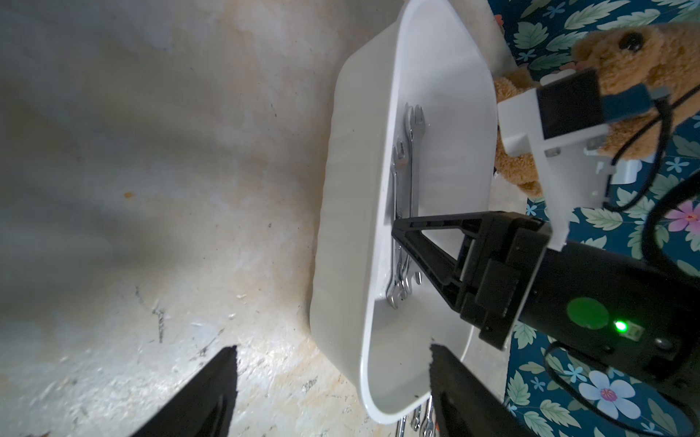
[request] Which of the two, pixel (596,373) or pixel (426,146), is further from the camera?
[reply] Pixel (596,373).
[request] Does pixel (331,55) appear closer to the camera than pixel (78,415) in this picture?
[reply] No.
[request] Estimate the camera's range to pixel (549,389).
[reply] 60.2 centimeters.
